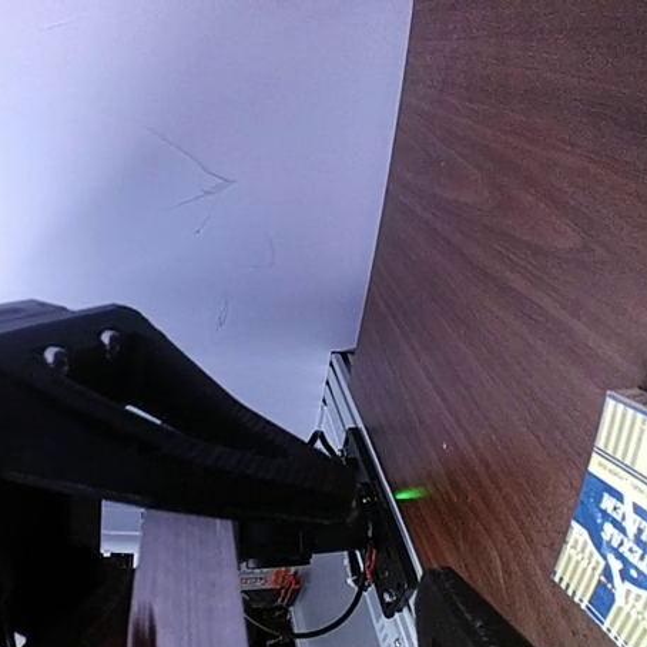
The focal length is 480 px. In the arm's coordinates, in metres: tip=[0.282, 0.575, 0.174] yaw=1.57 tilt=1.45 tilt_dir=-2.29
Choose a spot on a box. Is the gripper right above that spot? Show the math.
Box: at (644, 547)
Where the gripper would land: (287, 597)
Offset right in the image ≈ -0.020 m (measured parallel to the ground, though from here the point appears right of the landing spot)
Offset up in the image ≈ -0.011 m (measured parallel to the ground, though from here the point appears above the landing spot)
Image right, in the arm's axes = (cos(yaw), sin(yaw)) = (cos(1.57), sin(1.57)) = (0.001, 1.000)
Image up, in the arm's axes = (-sin(yaw), cos(yaw)) = (-1.000, 0.001)
Move = offset right × image right + offset up × image up = -0.020 × (0.001, 1.000) + (-0.011) × (-1.000, 0.001) = (0.011, -0.020) m
New position = tip + move = (0.282, 0.575) + (0.011, -0.020) = (0.293, 0.555) m
Distance to move = √(0.011² + (-0.020)²) = 0.023 m
Lined up (within 0.02 m)? 0.023 ≥ 0.02, so no
